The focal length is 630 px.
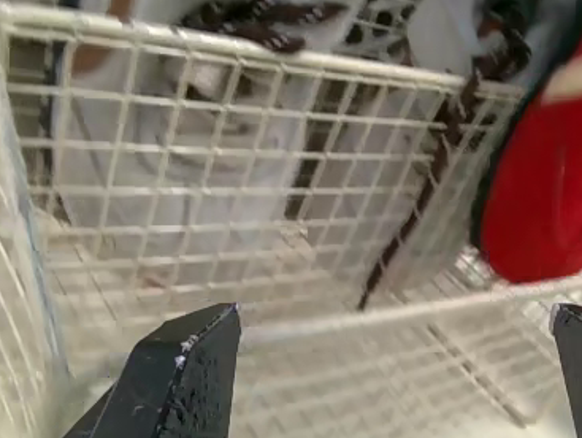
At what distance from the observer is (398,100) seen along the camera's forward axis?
20.1 centimetres

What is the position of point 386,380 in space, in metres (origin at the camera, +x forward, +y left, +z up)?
(0.292, -0.046, -0.077)

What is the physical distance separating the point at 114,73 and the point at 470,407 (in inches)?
9.09

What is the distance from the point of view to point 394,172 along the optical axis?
0.220m

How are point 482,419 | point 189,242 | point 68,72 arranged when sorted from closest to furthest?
point 68,72 → point 189,242 → point 482,419

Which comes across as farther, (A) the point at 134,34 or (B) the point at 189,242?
(B) the point at 189,242

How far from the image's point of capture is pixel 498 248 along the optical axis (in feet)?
0.751

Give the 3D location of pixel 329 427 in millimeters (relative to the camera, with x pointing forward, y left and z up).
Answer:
(253, -16, -87)

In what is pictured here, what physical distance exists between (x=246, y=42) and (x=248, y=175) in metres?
0.041

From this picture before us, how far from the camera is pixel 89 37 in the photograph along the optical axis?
140mm

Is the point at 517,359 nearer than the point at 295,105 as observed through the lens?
No

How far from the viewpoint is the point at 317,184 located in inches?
8.29

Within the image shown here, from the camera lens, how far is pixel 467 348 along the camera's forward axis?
0.325 m

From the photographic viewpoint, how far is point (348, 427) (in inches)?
10.11

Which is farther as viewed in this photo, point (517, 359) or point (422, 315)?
point (517, 359)

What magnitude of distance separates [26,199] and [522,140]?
164mm

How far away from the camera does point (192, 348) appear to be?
7.8 cm

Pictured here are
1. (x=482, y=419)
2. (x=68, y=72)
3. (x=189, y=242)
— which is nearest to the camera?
(x=68, y=72)

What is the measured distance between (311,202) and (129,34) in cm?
9.1

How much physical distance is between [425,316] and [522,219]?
0.069 meters

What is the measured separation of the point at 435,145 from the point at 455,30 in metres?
0.046

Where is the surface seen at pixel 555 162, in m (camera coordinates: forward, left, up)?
(0.207, -0.090, 0.019)

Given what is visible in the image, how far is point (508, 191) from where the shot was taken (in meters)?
0.221
